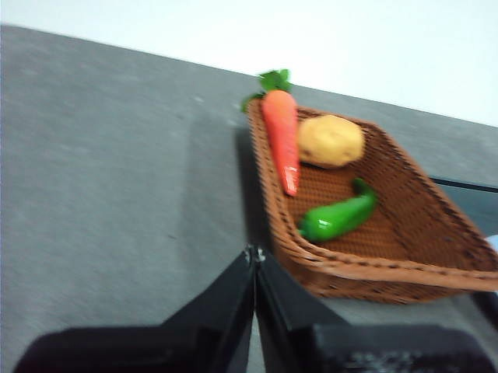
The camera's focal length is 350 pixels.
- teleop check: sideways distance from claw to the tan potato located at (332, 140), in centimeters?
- 9.1 cm to the right
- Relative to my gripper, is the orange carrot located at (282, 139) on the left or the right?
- right
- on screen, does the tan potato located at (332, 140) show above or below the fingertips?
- above
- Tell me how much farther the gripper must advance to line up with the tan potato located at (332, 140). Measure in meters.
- 0.290 m
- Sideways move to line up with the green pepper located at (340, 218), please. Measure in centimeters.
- 7.6 cm to the right
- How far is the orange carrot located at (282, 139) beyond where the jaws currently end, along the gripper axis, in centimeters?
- 27.0 cm
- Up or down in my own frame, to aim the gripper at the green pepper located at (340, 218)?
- down
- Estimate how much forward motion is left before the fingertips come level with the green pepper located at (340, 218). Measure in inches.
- 6.7 in
